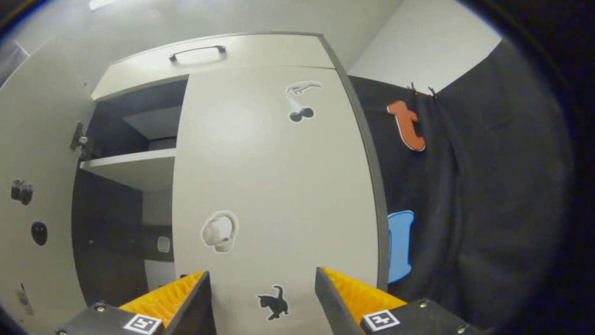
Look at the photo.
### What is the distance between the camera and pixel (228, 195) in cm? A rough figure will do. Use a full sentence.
The range from the camera to pixel (228, 195) is 22 centimetres.

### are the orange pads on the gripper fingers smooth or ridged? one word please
ridged

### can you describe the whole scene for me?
a pale cabinet with stickers on its doors fills most of the view, and its left door is open to show a shelf inside. to the right, an orange shape and a blue shape sit against dark fabric. two gripper fingers with orange pads reach in from the bottom.

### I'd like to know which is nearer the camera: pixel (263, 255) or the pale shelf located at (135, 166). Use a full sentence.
Out of pixel (263, 255) and the pale shelf located at (135, 166), closest to the camera is pixel (263, 255).

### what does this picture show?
it's a wide-angle view from a gripper facing a light-coloured cabinet with one door open and dark fabric off to the right.

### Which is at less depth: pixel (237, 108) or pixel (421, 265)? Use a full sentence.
Between pixel (237, 108) and pixel (421, 265), the lens is nearest to pixel (237, 108).

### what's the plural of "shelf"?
shelves

